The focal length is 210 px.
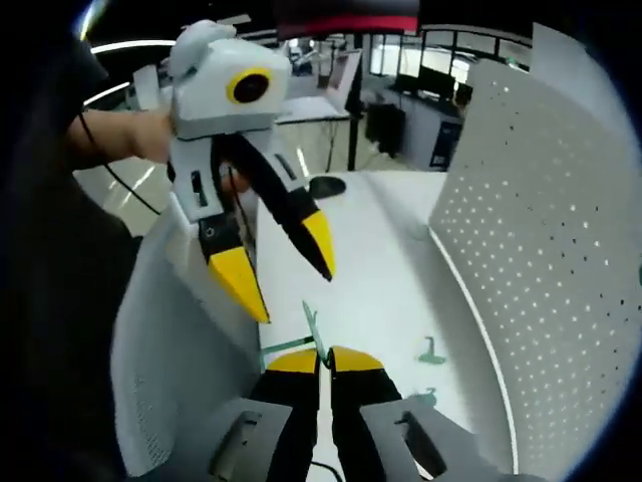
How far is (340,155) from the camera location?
224.9 centimetres

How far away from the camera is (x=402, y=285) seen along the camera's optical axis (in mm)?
341

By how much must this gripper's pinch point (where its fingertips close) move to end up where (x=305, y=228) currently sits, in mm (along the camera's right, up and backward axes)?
(-25, 69, -15)

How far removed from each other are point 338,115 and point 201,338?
0.703 metres

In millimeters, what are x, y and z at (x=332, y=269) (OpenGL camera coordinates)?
(5, -15, -152)

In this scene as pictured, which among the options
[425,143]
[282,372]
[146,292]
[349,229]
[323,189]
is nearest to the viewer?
[282,372]

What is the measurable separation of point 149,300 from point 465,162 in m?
0.488

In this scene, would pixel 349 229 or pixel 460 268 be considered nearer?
pixel 460 268

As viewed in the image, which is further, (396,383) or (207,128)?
(396,383)

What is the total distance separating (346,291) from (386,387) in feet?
0.883

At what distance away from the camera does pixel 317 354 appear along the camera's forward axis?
0.329 ft

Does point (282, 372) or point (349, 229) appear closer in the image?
point (282, 372)

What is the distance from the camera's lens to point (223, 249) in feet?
0.363

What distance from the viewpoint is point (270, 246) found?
0.386m

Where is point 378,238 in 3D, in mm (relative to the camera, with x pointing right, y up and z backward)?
(105, 20, -407)

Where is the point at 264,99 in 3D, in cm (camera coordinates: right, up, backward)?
(-3.8, 9.4, -10.7)

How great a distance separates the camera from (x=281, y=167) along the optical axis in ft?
0.470

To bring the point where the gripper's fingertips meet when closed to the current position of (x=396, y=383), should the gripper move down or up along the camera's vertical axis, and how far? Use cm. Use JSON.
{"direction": "down", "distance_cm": 13.1}

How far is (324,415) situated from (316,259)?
0.706 ft

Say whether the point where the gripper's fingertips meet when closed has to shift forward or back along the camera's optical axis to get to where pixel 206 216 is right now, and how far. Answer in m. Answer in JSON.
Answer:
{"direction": "back", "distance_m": 0.020}

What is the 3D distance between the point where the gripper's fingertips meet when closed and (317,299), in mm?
197

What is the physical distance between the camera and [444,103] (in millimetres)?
1885

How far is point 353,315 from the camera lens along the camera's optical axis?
1.005ft

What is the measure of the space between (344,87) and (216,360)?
0.814 metres

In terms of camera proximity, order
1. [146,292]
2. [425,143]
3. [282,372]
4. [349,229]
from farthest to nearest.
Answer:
[425,143], [349,229], [146,292], [282,372]

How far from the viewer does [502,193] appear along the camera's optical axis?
21.6cm

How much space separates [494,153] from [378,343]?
1.076ft
